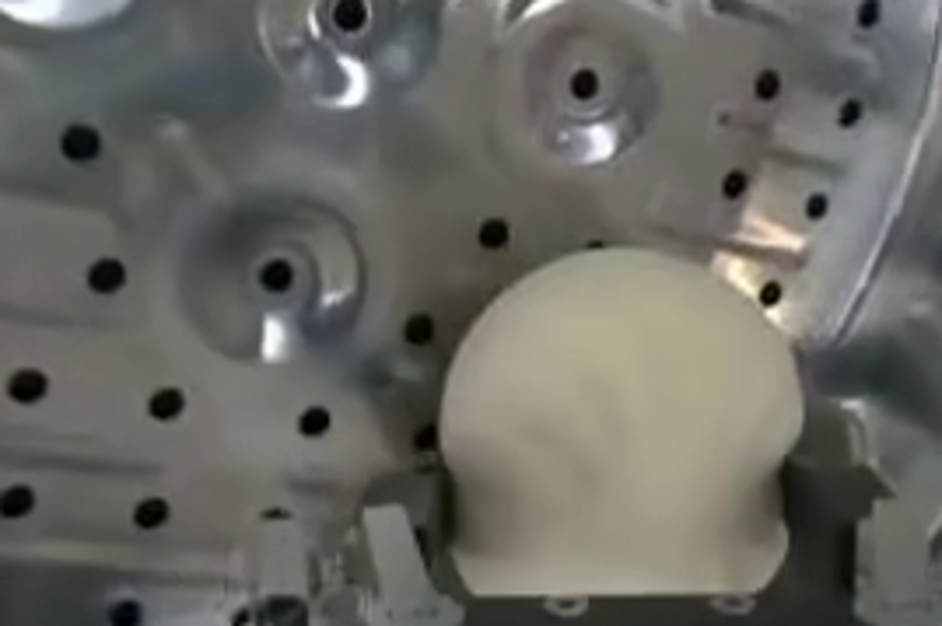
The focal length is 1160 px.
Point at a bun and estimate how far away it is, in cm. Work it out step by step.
Position in the image: (607, 424)
Edges: (439, 424), (803, 424)
Apparent size = 803 − 439 = 364 px
Real size ≈ 7.3 cm
Distance from the camera = focal length × real size / apparent size = 1160 × 7.3 / 364 = 23.3 cm
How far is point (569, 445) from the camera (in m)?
0.22
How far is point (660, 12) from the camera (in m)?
0.23
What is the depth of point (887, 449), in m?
0.26
